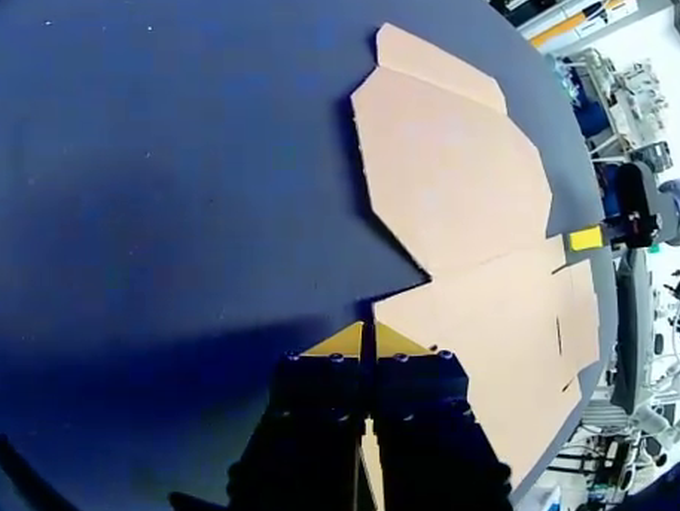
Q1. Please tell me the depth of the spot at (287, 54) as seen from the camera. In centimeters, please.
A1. 14

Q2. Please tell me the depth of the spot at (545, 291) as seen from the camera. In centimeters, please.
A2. 25

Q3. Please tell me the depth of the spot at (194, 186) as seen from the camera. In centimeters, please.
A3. 11

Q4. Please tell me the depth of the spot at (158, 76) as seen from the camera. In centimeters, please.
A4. 10

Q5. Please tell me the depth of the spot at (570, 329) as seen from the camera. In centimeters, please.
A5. 28

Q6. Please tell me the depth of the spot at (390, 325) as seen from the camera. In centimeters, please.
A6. 15

